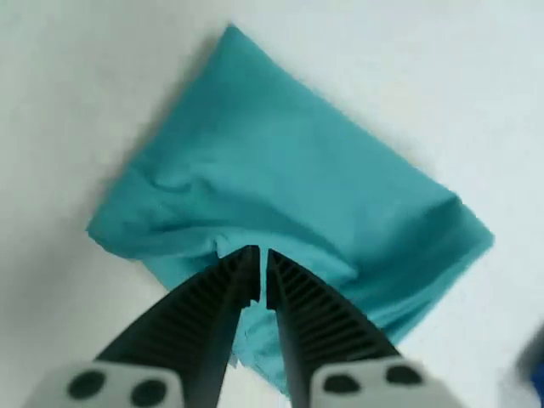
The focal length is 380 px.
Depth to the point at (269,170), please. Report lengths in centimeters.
Its depth is about 21.2 cm.
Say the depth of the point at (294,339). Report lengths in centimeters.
The depth is 9.1 cm.
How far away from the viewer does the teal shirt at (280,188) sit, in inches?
Roughly 8.4 in.
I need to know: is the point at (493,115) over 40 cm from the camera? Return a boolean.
false
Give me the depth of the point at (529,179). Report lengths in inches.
Approximately 8.8 in.
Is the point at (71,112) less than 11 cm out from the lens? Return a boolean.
false
